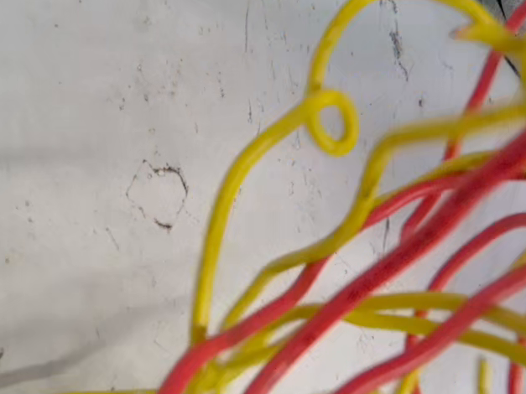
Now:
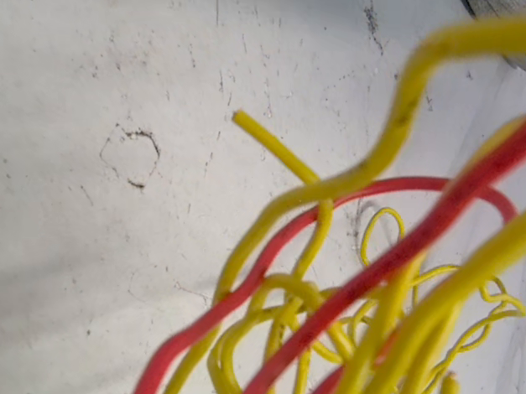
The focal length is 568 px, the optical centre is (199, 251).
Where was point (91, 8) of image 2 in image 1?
[119, 36]
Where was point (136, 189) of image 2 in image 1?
[163, 230]
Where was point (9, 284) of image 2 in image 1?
[30, 340]
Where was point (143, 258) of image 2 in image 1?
[170, 305]
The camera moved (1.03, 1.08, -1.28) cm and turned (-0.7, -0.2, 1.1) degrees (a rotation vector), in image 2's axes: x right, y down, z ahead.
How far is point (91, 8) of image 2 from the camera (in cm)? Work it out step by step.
Match in image 1: (119, 36)
Lens distortion: small, but non-square pixels can throw off triangulation
Estimated depth: about 18.4 cm
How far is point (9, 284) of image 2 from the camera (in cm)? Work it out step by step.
Match in image 1: (30, 340)
Lens distortion: small, but non-square pixels can throw off triangulation
Estimated depth: about 14.9 cm
